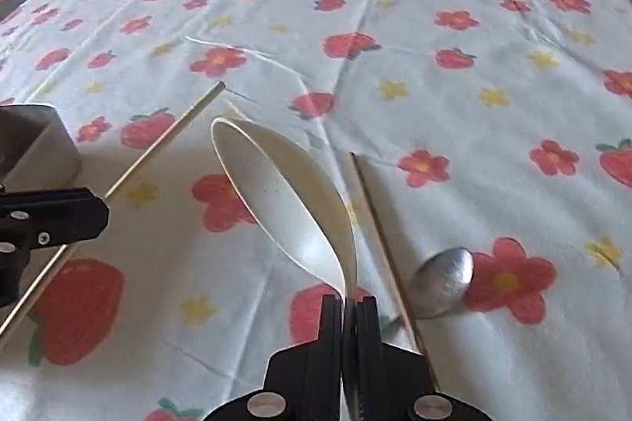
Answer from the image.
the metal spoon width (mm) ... 36
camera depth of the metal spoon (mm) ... 246
